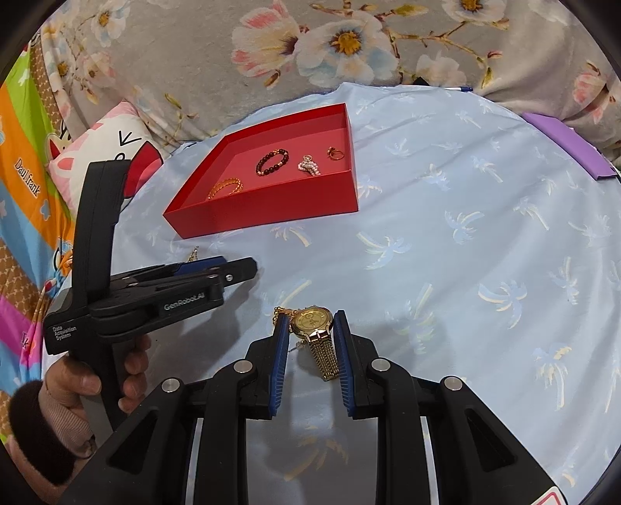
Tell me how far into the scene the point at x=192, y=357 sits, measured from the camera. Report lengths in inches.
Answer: It's roughly 7.1 inches from the lens.
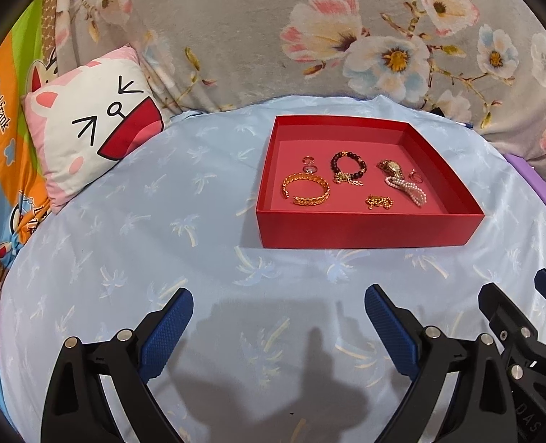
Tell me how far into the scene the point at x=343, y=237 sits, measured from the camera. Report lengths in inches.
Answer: It's roughly 7.6 inches from the lens.
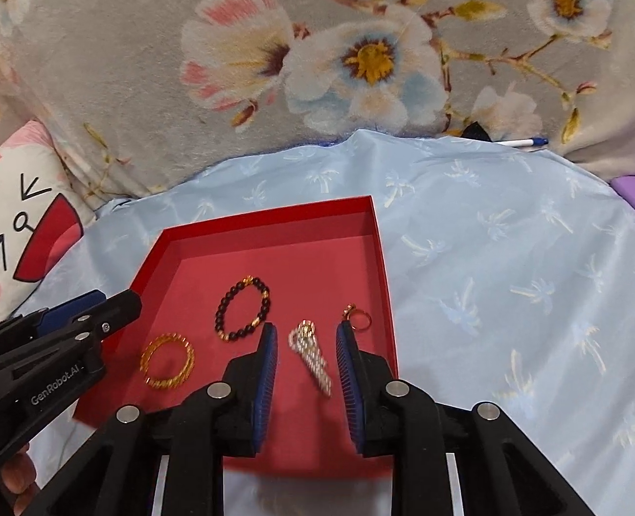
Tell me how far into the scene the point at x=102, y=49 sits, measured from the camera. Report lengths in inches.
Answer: It's roughly 11.1 inches from the lens.
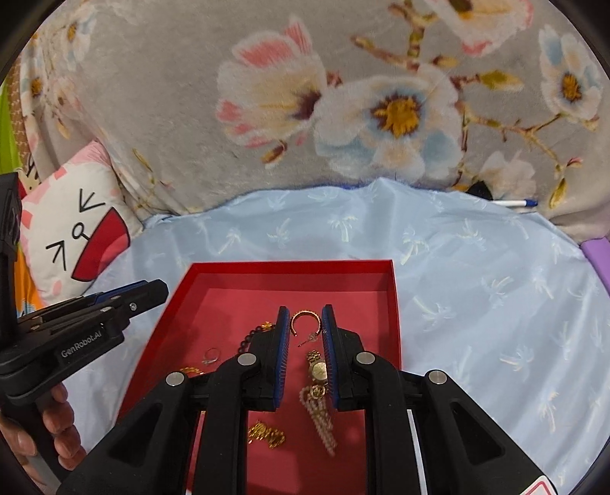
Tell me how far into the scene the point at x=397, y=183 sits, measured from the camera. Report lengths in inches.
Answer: It's roughly 12.9 inches from the lens.
